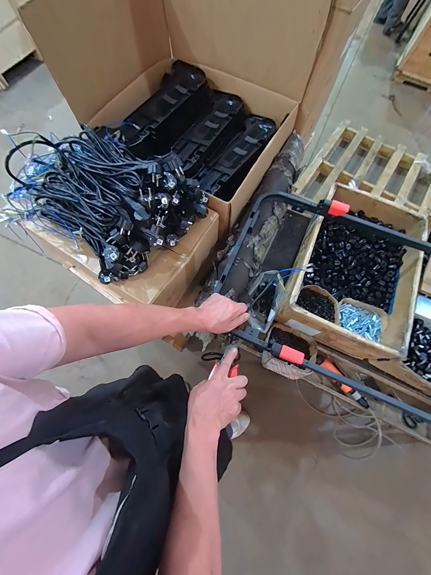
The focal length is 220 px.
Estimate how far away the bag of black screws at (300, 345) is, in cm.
74.1
